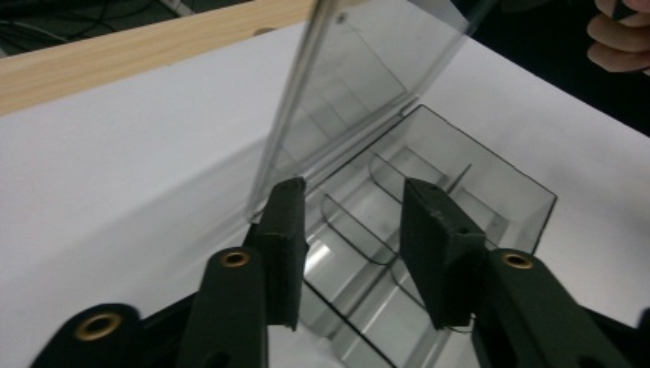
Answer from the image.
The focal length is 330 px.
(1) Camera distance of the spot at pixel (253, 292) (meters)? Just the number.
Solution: 0.062
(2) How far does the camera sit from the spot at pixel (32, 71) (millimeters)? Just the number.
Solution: 284
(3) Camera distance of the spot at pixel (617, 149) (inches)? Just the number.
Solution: 15.3
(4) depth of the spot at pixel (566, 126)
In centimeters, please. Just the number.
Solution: 39.2
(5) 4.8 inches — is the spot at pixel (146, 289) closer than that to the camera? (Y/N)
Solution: N
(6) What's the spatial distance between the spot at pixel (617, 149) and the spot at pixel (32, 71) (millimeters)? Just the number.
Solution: 607
